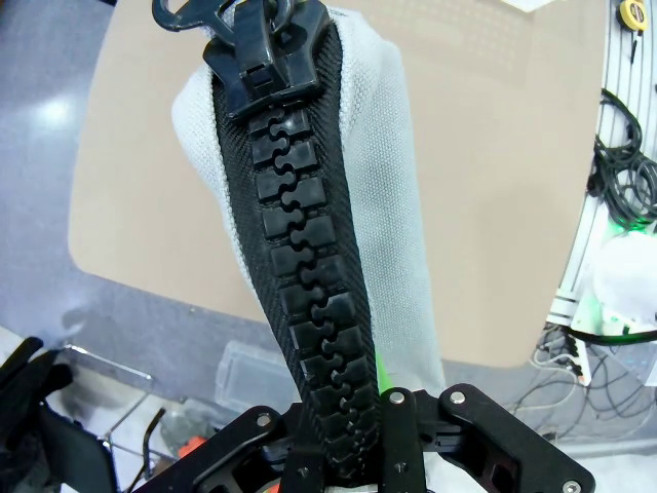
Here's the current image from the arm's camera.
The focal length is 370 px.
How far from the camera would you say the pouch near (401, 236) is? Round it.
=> 0.12 m
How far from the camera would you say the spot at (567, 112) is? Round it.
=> 0.35 m
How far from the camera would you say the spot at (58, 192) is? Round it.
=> 1.27 m
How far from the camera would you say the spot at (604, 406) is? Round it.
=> 1.40 m
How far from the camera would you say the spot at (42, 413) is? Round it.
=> 1.06 m
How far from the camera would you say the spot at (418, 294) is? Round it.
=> 0.13 m
